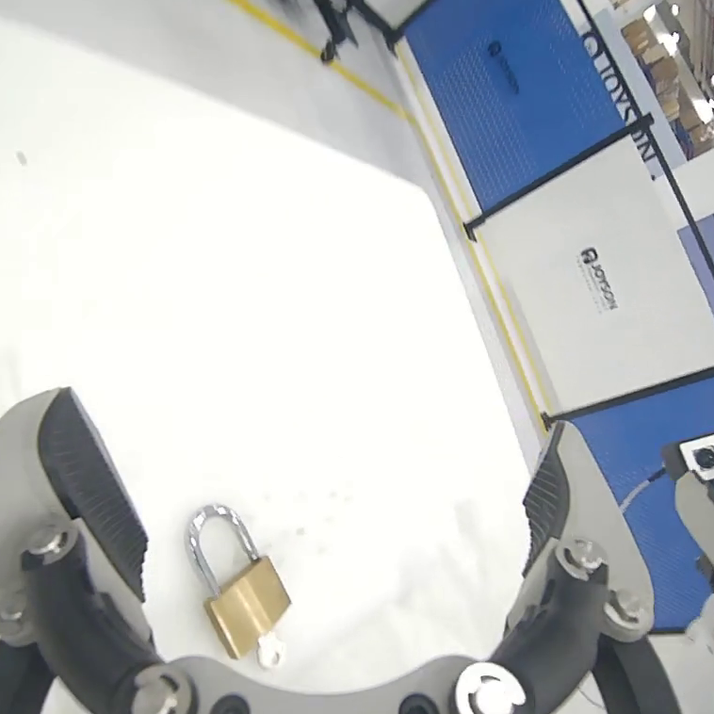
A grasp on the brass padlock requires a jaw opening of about 4.3 cm.
